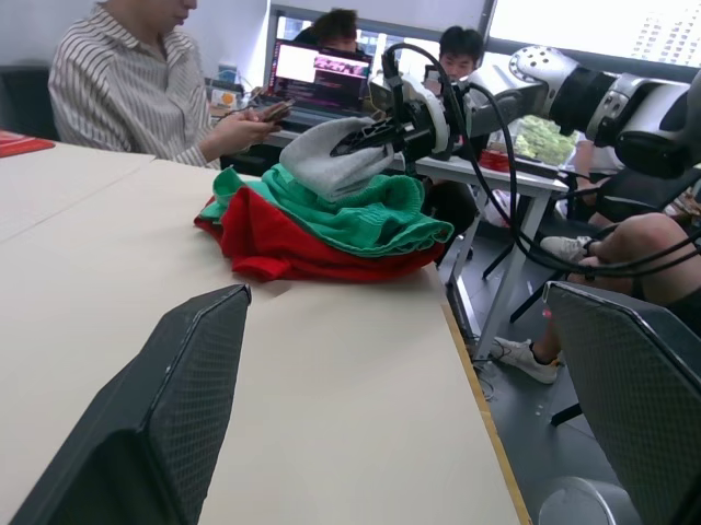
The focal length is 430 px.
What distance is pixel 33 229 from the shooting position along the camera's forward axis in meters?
0.409

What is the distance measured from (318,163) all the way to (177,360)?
0.421 m

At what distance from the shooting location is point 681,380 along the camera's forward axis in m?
0.061

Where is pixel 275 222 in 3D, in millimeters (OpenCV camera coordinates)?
(-70, -37, 402)

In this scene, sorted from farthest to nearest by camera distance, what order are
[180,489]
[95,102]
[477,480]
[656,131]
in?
[95,102]
[656,131]
[477,480]
[180,489]

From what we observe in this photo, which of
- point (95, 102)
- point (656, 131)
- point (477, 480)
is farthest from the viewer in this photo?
point (95, 102)

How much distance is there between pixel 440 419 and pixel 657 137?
0.960 ft

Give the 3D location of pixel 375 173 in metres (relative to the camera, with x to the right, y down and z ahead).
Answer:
(0.026, -0.094, 0.459)

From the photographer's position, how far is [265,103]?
1375 millimetres

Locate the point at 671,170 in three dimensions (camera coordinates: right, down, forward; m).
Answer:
(0.269, -0.077, 0.356)

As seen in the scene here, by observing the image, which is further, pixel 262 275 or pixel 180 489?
pixel 262 275

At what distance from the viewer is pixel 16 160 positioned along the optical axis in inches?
22.75

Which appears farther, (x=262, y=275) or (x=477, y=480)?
(x=262, y=275)

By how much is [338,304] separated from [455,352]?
0.351 ft

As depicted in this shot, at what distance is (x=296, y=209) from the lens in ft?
1.581

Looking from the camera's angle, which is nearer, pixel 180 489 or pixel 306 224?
pixel 180 489

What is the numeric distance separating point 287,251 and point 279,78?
114.9cm

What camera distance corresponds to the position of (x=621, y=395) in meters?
0.074

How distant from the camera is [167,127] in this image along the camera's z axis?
0.948m

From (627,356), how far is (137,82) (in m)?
1.035

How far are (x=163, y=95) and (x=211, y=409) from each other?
3.409 feet

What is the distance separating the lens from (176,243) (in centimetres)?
43.3

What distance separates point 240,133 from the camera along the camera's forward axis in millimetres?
955
